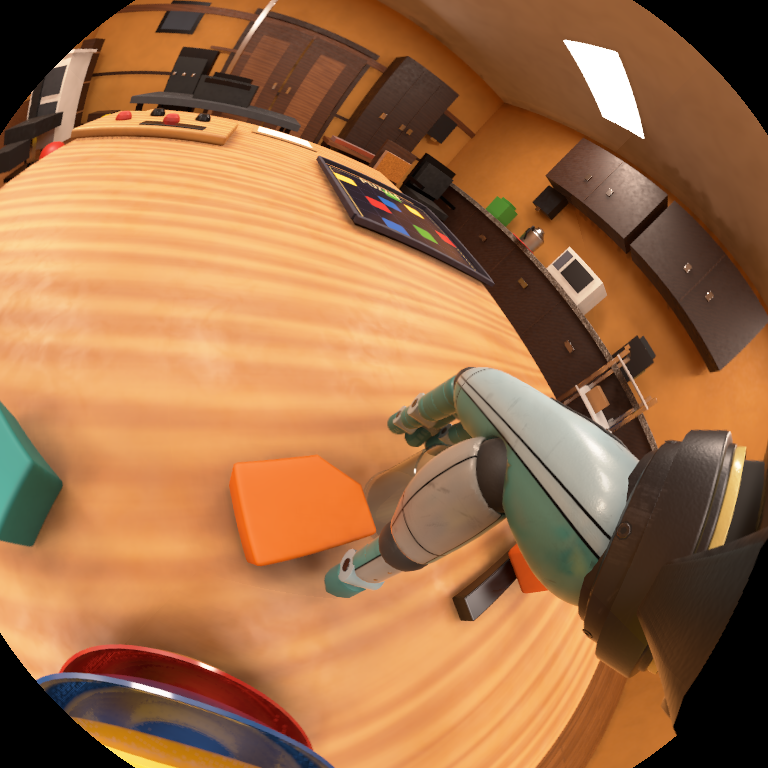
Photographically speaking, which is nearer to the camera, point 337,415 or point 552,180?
point 337,415

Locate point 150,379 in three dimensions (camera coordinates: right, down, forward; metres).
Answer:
(-0.187, -0.004, 0.165)

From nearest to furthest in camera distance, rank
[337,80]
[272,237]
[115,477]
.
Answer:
[115,477], [272,237], [337,80]

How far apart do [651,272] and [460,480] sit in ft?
11.378

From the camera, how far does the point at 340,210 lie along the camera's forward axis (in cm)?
56.5

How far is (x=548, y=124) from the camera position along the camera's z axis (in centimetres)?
255.5

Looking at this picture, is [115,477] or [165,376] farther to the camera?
[165,376]

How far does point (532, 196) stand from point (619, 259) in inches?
67.16

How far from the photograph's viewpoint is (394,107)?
274.1 centimetres

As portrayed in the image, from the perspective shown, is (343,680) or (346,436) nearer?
(343,680)

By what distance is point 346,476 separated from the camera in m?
0.171

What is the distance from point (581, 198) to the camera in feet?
7.081

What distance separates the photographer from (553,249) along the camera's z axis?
9.917ft

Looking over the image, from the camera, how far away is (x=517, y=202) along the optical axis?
335.3 centimetres

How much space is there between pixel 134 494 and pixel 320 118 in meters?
5.264

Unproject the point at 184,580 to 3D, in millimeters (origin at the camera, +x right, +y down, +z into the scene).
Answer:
(-127, 125, 110)

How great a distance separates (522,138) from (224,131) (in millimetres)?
5203

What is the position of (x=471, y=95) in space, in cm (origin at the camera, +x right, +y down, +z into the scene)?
(163.7, -539.9, 292.3)

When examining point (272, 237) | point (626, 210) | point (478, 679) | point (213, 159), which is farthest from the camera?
point (626, 210)

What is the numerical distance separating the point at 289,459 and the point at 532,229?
3.665 metres

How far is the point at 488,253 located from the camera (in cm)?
293.7

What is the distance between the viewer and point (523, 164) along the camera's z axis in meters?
3.127

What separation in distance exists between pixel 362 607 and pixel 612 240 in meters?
4.163
